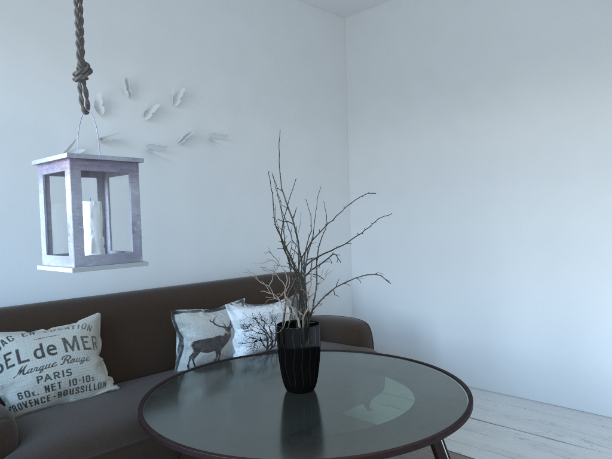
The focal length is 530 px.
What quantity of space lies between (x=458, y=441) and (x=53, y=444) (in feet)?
6.40

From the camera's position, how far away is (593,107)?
9.94 ft

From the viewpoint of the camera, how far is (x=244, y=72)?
3.57 m

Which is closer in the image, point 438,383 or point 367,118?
point 438,383

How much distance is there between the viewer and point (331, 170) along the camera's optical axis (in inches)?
165

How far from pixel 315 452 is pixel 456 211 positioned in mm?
2470

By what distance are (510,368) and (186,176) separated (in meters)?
2.41

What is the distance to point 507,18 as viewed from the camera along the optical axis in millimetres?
3355

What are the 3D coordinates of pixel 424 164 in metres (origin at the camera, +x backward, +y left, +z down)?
(-3.83, -0.86, -0.54)

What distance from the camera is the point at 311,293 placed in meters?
4.03

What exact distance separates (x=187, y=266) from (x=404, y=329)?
1737 millimetres

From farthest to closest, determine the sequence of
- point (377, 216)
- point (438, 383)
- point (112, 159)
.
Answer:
1. point (377, 216)
2. point (438, 383)
3. point (112, 159)

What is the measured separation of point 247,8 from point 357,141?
1308 millimetres

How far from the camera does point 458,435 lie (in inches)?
113

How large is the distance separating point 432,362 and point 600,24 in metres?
2.40

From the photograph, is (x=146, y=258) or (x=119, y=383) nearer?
(x=119, y=383)

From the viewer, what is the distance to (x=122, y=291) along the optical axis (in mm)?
2959

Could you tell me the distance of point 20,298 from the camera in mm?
2586

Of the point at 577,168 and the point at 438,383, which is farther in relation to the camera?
the point at 577,168

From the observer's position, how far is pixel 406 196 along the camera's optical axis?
13.0 feet

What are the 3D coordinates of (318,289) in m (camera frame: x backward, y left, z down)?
(-4.08, -0.09, 0.39)

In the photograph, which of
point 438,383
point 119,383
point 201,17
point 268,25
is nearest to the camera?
point 438,383

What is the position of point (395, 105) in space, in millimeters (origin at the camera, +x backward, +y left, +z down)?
(-3984, -672, -1006)
